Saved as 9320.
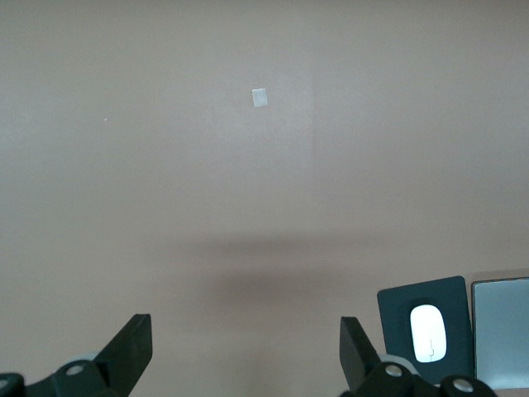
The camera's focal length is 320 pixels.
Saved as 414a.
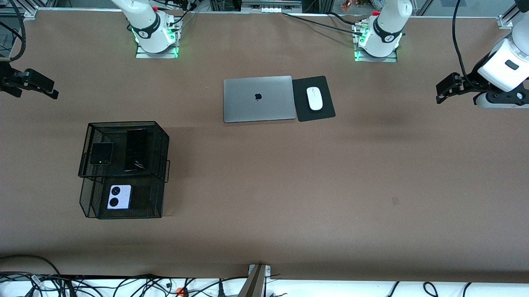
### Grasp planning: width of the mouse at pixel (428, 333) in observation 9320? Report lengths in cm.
5.7

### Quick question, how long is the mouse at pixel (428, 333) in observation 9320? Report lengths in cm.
10.5

